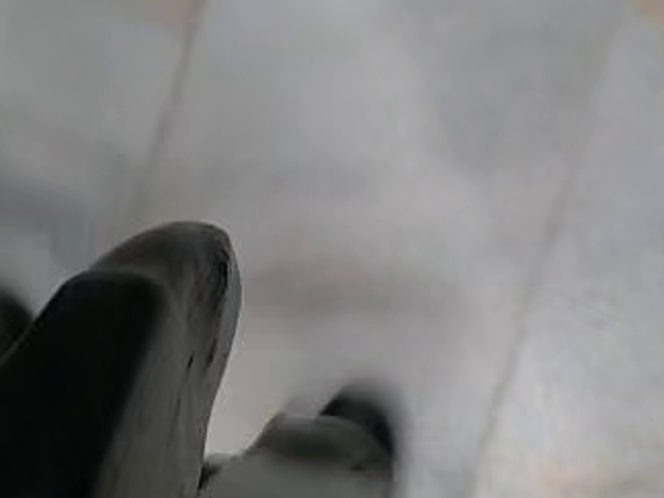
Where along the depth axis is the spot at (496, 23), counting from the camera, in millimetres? About 604 mm.
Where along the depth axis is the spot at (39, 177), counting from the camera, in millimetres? About 644 mm.
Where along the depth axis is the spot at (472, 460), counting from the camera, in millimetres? About 616 mm.
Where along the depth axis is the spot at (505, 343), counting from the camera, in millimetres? About 611 mm.
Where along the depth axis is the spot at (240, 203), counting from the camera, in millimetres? About 628 mm.
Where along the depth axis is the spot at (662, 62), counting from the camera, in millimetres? About 593 mm.
